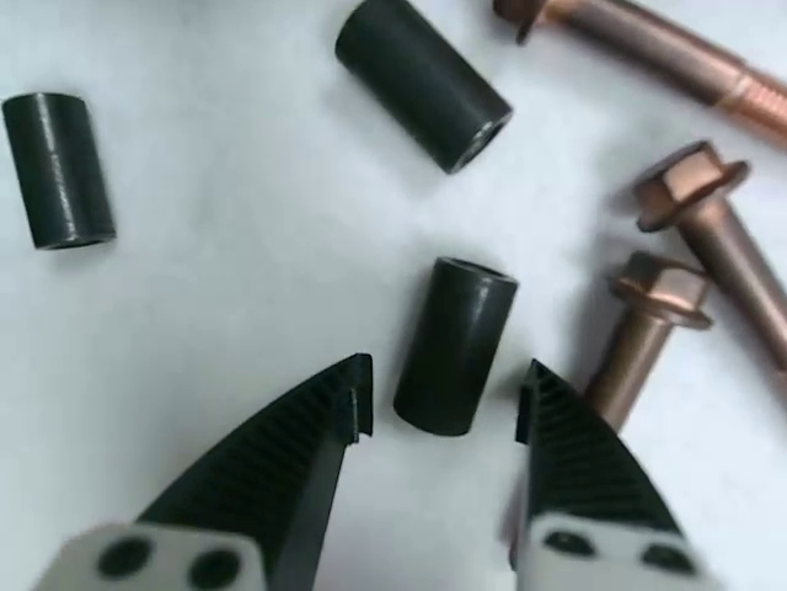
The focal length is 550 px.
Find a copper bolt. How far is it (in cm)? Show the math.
Pixel: (665, 292)
Edge pixels: (590, 383), (690, 268)
Size in pixels = sqrt((690 - 590)**2 + (383 - 268)**2) = 152 px
Physical size ~ 3.1 cm
Distance from the camera = focal length * physical size / size in pixels = 550 * 3.1 / 152 = 11.2 cm
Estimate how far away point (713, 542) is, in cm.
11.7
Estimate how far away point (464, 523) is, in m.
0.129
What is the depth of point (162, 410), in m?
0.143
